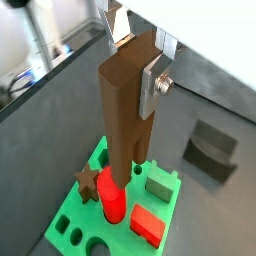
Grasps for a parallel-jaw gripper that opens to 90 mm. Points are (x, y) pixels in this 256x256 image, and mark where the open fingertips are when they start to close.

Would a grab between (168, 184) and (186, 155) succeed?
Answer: No

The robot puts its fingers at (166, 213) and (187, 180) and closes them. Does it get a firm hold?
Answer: No

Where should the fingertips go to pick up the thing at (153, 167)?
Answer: [[153, 203], [170, 168]]

